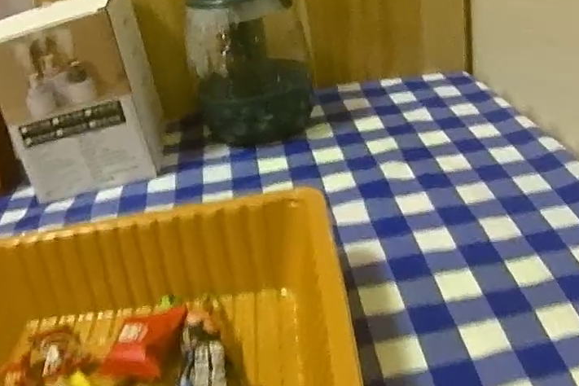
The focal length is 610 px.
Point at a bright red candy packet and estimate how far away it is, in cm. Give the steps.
Position in the image: (145, 340)
Endpoints: (119, 328), (170, 351)
Span in pixels = √((170 − 119)² + (351 − 328)²) = 56 px
Actual span ≈ 3.5 cm
Distance = focal length × actual span ÷ span in pixels = 610 × 3.5 ÷ 56 = 38.1 cm
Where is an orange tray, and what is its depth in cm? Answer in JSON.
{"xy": [258, 252], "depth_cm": 41.5}
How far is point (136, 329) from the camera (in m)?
0.376
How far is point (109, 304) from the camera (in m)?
0.439
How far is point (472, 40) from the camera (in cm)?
68.6
